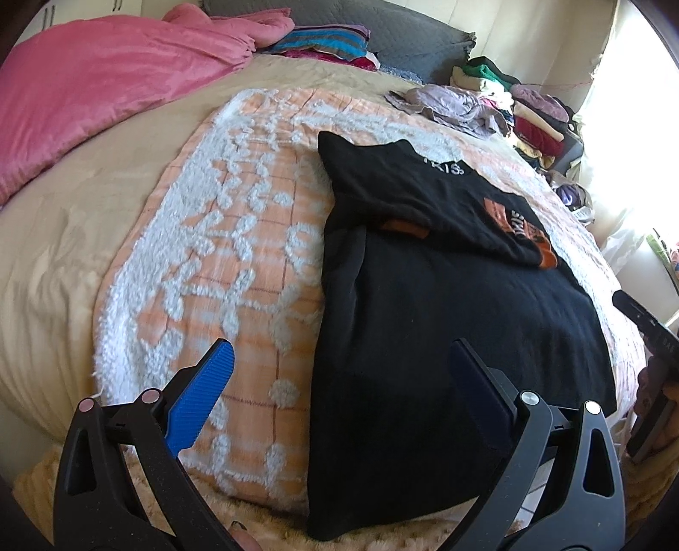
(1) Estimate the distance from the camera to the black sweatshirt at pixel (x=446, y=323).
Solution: 7.3 in
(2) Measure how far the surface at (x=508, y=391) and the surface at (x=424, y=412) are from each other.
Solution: 3.6 in
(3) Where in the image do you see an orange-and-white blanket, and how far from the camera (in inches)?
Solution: (x=237, y=237), 8.0 in
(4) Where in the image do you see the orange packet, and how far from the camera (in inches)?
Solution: Can't see any orange packet
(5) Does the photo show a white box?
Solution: No
